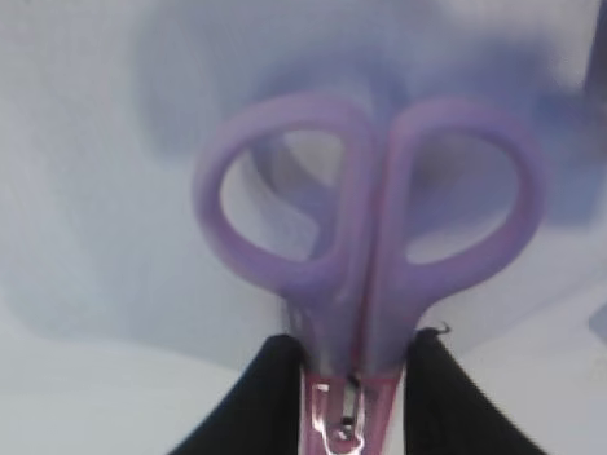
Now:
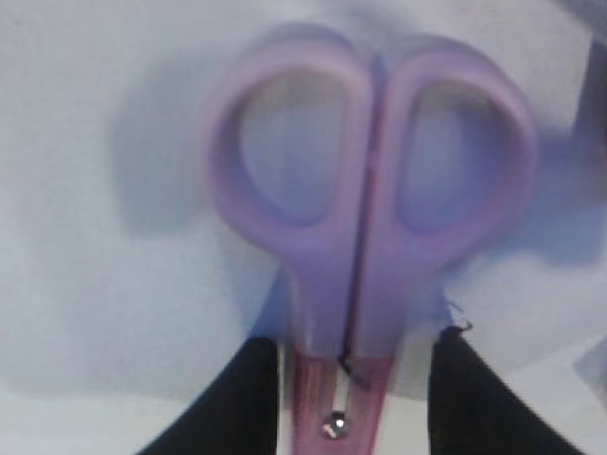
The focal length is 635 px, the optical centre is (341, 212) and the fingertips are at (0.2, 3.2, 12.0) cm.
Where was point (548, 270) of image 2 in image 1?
[559, 231]
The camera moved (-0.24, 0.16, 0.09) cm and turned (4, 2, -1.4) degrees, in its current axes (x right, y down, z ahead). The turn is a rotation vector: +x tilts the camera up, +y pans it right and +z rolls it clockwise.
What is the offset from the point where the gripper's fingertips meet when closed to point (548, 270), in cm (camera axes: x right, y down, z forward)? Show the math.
Match in image 1: (559, 231)
Lens distortion: small
With the camera's turn undone = (559, 231) rotated by (-4, -2, 1.4) degrees = (534, 280)
Shift in x = 534 - 548 = -14 px
Pixels from centre = 534 - 341 = 193 px
Depth = (focal length · move right - pixels from centre · move ahead) / shift = (635 · (-0.24) - 193 · 0.09) / (-14) = (-152.4 - 17.37) / (-14) = -169.77 / (-14) = 12.1 cm
Right of the camera = (x - centre x) · depth / focal length = (548 - 341) · 12.1 / 635 = 3.9 cm
Down from the camera = (y - centre y) · depth / focal length = (270 - 212) · 12.1 / 635 = 1.1 cm
From the fingertips = (right, down, depth) - fingertips = (3.9, 1.1, 12.1) - (0.2, 3.2, 12.0) = (3.7, -2.1, 0.1) cm
Between the fingers? no
